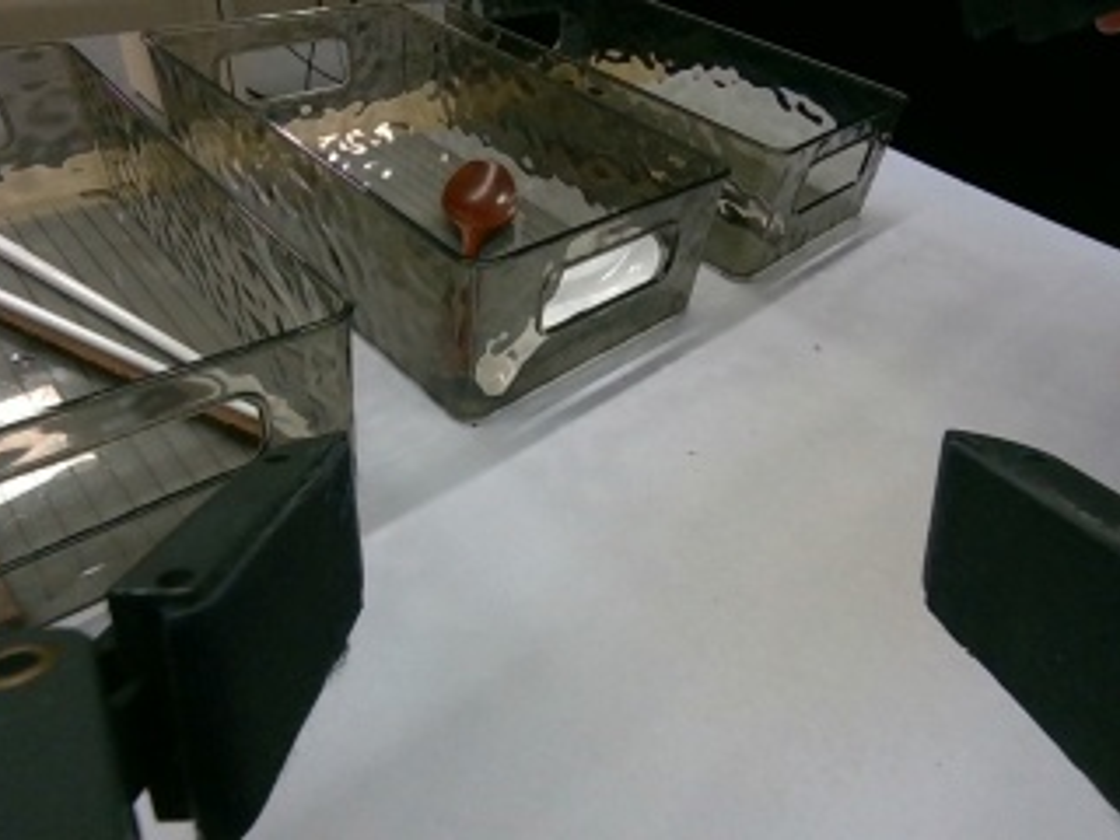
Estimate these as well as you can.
Question: Compared to 0.02 m, is the brown wooden spoon seen at (477,201) wider?
a. No b. Yes
Answer: b. Yes

Question: what depth is the brown wooden spoon seen at (477,201) at
a. 0.212 m b. 0.743 m c. 0.397 m
Answer: c. 0.397 m

